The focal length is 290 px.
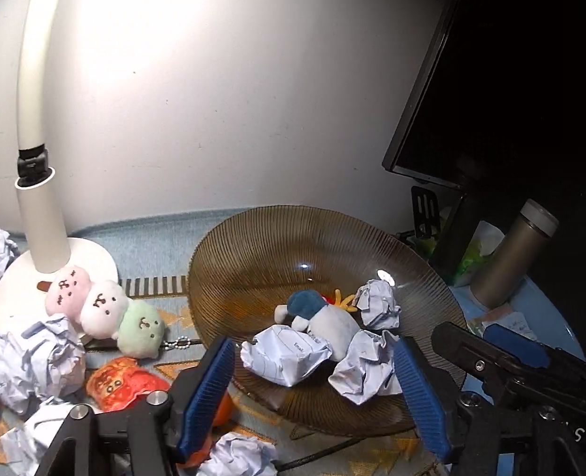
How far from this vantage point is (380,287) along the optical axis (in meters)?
0.288

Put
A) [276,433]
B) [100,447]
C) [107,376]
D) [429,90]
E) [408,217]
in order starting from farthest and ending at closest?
[408,217]
[429,90]
[276,433]
[107,376]
[100,447]

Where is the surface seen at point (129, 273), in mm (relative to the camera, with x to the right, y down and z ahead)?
(-181, 35, 283)

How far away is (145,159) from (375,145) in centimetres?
30.5

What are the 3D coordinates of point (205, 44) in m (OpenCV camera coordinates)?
(-0.092, -0.200, 0.240)

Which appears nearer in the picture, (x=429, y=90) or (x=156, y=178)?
(x=429, y=90)

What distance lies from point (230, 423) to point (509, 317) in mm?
452

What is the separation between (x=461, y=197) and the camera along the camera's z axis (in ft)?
1.120

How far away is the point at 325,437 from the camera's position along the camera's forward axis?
0.644 feet

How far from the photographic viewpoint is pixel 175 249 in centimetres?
33.4

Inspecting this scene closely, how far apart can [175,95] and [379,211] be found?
1.176 ft

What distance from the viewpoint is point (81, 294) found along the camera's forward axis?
188 millimetres

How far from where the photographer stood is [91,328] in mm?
183

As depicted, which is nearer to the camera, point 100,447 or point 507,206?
point 100,447

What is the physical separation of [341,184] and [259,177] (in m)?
0.125

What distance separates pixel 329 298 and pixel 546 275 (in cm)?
40.4

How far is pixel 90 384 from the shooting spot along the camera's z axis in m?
0.154

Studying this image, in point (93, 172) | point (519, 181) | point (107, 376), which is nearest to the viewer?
point (107, 376)

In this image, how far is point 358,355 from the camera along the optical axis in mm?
218

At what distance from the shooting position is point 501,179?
0.337 meters

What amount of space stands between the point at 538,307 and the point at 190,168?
23.15 inches

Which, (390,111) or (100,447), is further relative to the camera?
(390,111)

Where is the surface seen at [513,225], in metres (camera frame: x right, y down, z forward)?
(0.351, -0.029, 0.366)
